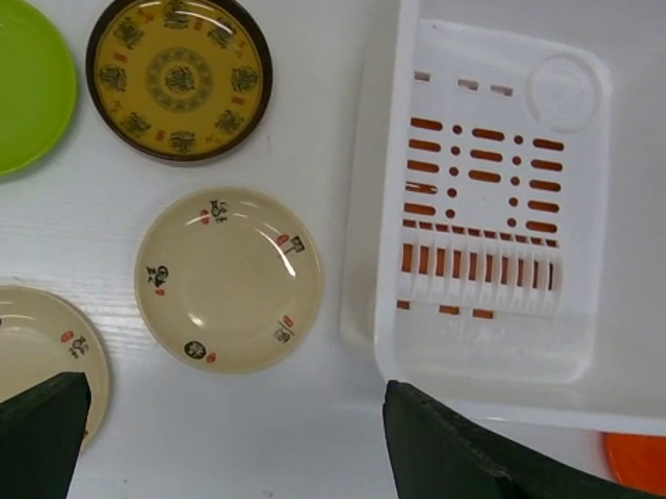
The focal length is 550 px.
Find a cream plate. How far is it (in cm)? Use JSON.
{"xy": [228, 266], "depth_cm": 45.8}
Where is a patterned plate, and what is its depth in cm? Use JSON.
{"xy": [177, 55], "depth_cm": 45.7}
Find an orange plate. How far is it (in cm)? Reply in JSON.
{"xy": [662, 465], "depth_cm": 51.3}
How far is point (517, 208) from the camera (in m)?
0.476
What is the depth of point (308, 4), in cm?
47.7
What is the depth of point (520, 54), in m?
0.478
